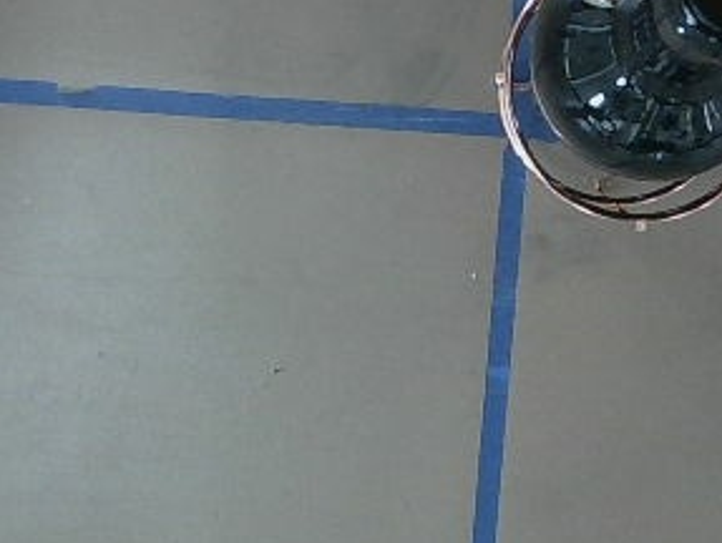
<question>Depth reading at point (539, 345)?</question>
<answer>Approximately 48.6 centimetres.</answer>
<question>What's the range from the camera to point (524, 280)?</question>
<answer>Depth: 48.2 centimetres.</answer>
<question>Estimate the distance between the camera and point (557, 217).</question>
<answer>47.6 centimetres from the camera.</answer>
<question>Depth to point (625, 43), please.</question>
<answer>Around 28.2 centimetres.</answer>
<question>Give the depth of point (21, 199) relative to the camera.</question>
<answer>Depth: 50.1 centimetres.</answer>
<question>Need depth of point (41, 219) from the camera.</question>
<answer>Point (41, 219) sits about 50.1 centimetres away.</answer>
<question>Let me know the depth of point (288, 499).</question>
<answer>Its depth is about 50.9 centimetres.</answer>
<question>How far apart, point to point, are point (288, 499) and point (41, 219)?</question>
<answer>~15.6 centimetres</answer>
